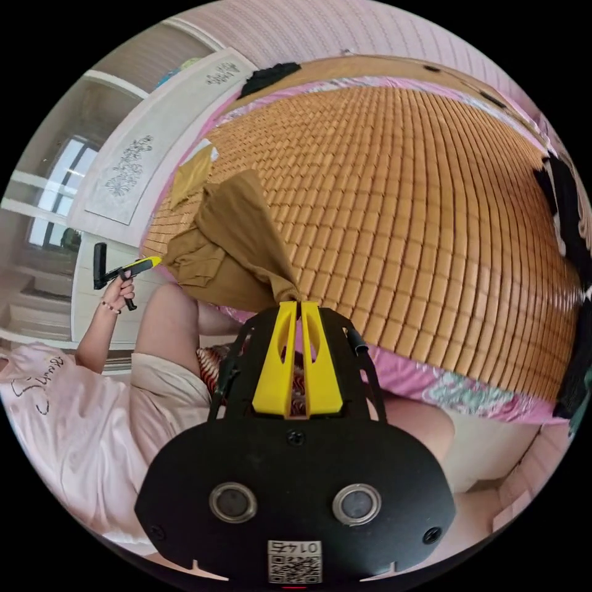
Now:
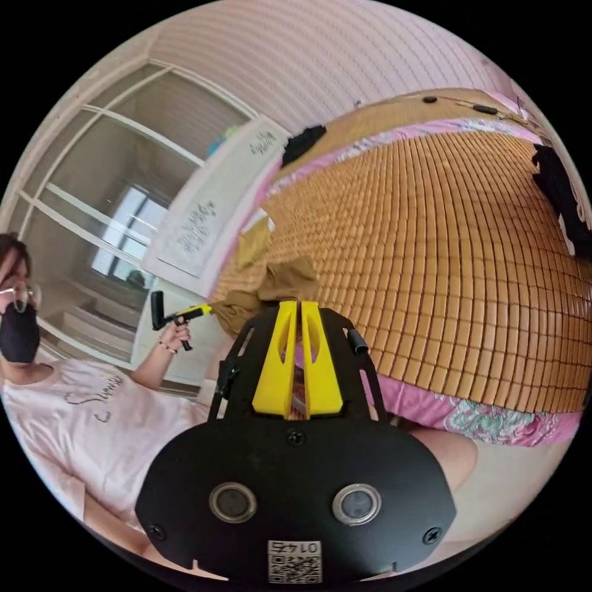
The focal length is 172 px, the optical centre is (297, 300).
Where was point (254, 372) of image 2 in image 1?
on the gripper
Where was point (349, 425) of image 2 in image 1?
on the gripper
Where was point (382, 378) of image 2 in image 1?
hidden
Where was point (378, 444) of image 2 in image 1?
on the gripper
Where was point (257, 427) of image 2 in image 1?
on the gripper
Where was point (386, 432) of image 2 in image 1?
on the gripper
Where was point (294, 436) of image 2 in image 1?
on the gripper
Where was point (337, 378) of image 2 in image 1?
on the gripper
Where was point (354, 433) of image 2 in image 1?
on the gripper
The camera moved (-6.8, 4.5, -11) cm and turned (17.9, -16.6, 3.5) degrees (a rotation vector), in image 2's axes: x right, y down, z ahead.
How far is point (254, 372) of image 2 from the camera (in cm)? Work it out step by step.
In image 1: it moves with the camera, so can't triangulate
Estimated depth ~ 6.9 cm
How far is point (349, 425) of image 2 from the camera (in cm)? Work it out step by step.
In image 1: it moves with the camera, so can't triangulate
Estimated depth ~ 4.5 cm
